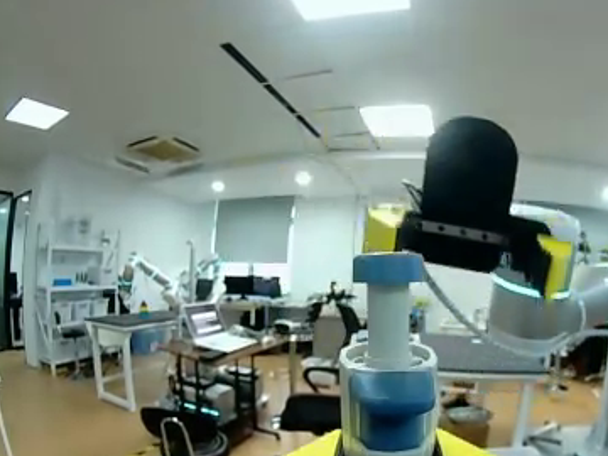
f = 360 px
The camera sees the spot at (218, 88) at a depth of 8.9 ft.
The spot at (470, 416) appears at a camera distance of 6.1 ft.
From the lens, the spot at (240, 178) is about 16.6 ft away.
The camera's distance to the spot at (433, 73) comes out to 7.4 ft.
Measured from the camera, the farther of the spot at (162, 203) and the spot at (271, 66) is the spot at (162, 203).
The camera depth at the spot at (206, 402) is 7.8 ft.
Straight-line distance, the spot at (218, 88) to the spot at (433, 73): 5.3 ft.
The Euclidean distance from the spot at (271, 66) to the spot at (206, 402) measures 8.1 ft.
